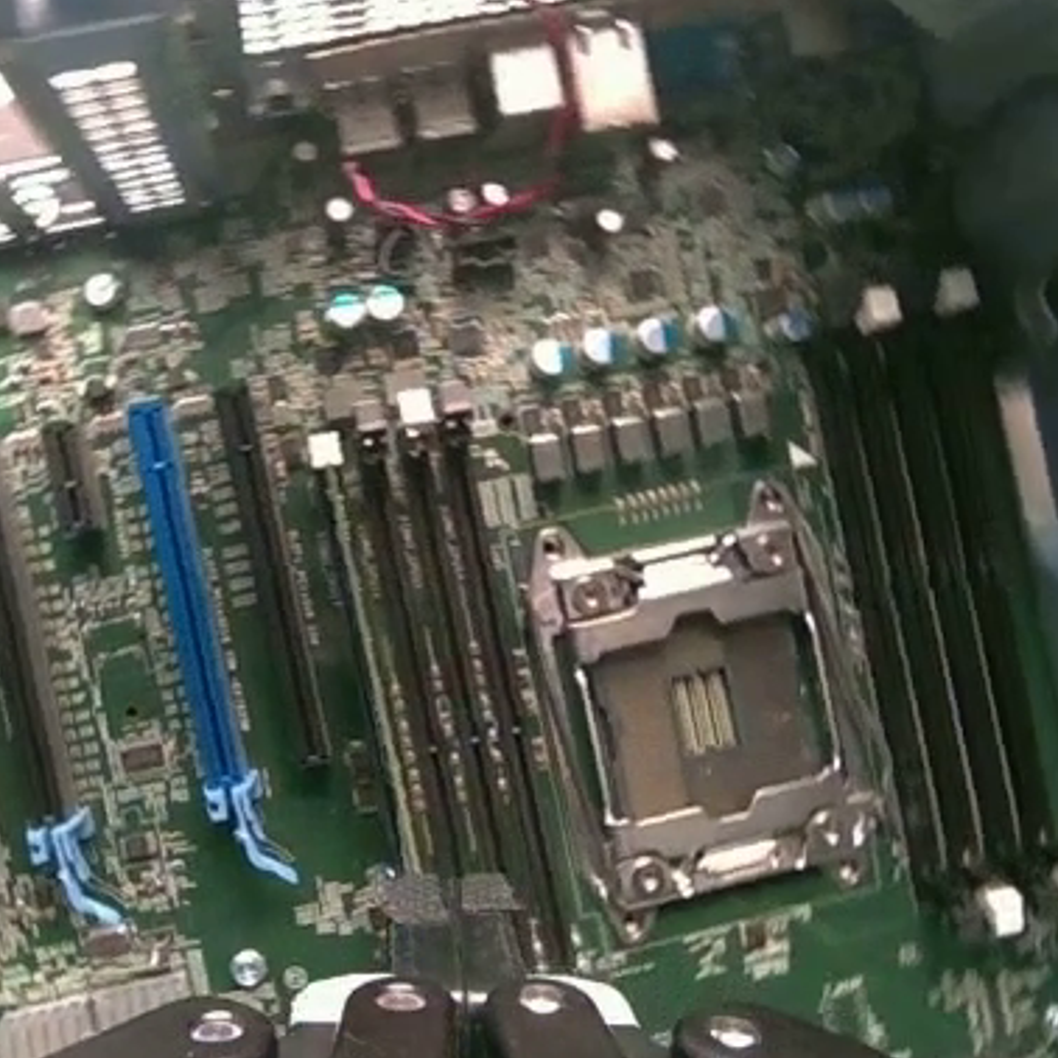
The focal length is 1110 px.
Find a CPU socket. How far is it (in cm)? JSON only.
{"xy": [703, 717], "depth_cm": 27.2}
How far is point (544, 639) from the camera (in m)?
0.269
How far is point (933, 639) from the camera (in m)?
0.273
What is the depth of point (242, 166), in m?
0.265
